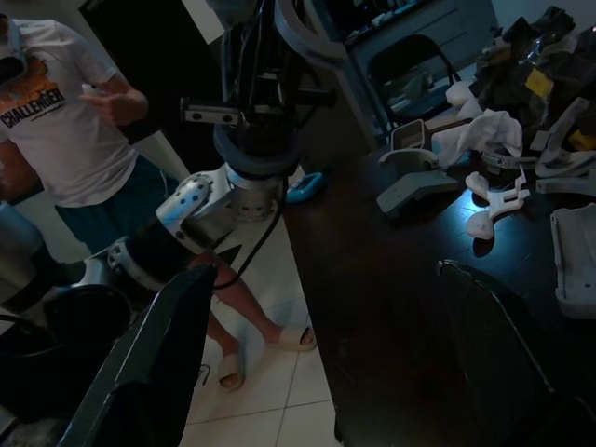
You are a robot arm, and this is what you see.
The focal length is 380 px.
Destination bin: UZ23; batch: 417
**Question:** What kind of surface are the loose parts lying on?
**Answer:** A dark tabletop.

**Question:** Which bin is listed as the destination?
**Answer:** The destination bin is UZ23.

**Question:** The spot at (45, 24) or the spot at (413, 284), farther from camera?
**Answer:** the spot at (45, 24)

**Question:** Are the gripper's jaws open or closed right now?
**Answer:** They're open.

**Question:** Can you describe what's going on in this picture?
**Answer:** A robot's gripper hangs over a dark table scattered with white and grey plastic-looking parts and a crumpled white cloth. To the left, behind part of a robot arm, someone in a white T-shirt, dark shorts and sandals stands on a tiled floor. A dark chair is visible in the background, and the room is dimly lit.

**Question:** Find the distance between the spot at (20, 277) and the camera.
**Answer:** 28.5 centimetres

